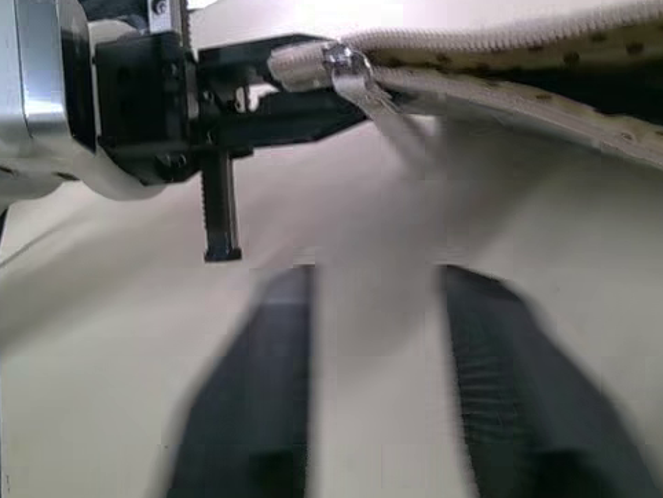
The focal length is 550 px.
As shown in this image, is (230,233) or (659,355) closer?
(659,355)

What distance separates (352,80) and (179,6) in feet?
0.21

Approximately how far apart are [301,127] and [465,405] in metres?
0.11

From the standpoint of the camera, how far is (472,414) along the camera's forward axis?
7.7cm

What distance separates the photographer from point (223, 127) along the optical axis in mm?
176

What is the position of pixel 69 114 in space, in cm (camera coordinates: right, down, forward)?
(-6.7, -3.4, 13.7)

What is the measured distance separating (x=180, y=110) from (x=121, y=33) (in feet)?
0.14

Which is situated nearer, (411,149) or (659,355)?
(659,355)

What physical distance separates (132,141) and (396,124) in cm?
8.8

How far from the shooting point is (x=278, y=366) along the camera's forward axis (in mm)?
70

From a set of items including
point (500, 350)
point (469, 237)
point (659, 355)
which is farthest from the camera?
point (469, 237)

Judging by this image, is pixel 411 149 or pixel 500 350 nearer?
pixel 500 350

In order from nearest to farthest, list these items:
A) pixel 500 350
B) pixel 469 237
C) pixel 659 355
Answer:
pixel 500 350, pixel 659 355, pixel 469 237

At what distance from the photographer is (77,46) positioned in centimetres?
14.6

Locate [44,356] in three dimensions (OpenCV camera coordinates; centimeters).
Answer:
(-12.0, 4.5, 22.4)

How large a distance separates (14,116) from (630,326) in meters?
0.16

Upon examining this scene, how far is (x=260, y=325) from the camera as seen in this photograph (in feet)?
0.25

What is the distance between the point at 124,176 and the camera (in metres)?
0.18

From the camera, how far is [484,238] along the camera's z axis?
17.6cm

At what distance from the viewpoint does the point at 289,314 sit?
79mm

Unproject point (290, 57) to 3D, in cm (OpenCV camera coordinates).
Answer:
(-1.2, -5.6, 15.7)

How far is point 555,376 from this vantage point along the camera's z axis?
0.07 m

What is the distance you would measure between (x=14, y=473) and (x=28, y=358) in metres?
0.06
